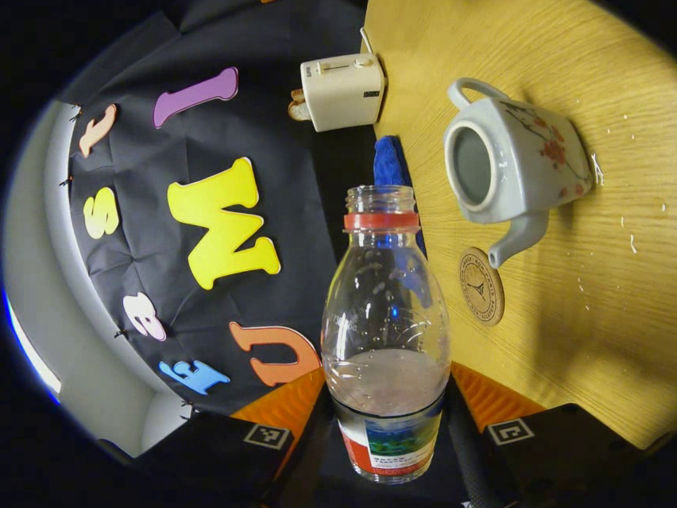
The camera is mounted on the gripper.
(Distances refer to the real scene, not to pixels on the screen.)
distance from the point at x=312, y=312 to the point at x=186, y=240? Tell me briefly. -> They're about 45.4 cm apart.
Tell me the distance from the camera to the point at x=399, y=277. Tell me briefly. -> About 9.4 cm.
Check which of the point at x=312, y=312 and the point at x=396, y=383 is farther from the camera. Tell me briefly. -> The point at x=312, y=312 is further away.
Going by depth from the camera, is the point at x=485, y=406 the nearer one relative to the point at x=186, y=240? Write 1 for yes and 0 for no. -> 1
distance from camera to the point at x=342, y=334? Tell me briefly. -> It's roughly 9.5 cm from the lens.
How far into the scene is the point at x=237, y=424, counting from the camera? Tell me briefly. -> Looks like 6.9 cm.
